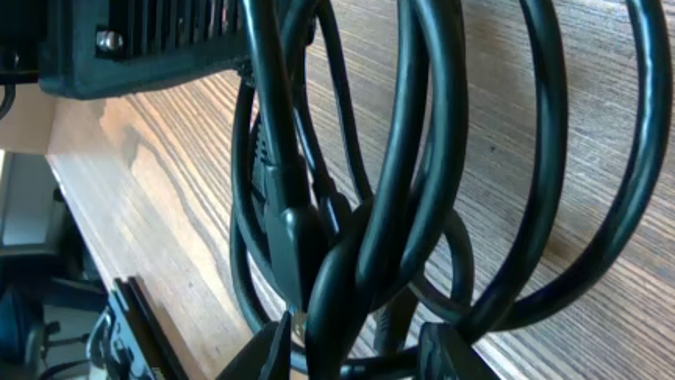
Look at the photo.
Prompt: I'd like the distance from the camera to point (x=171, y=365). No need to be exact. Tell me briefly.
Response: Maybe 44 cm.

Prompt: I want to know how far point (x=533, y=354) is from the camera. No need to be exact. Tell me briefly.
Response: I'd estimate 20 cm.

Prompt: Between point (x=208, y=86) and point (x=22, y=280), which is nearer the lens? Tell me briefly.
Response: Closer: point (x=208, y=86)

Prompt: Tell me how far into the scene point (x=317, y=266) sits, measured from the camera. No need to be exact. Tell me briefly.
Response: I'd estimate 10 cm.

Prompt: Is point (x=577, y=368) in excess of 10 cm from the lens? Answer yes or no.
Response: Yes.

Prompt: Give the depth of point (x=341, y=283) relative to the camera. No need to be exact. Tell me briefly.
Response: Close to 9 cm.

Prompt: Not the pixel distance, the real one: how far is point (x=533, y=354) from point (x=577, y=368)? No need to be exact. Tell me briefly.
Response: That's roughly 2 cm.

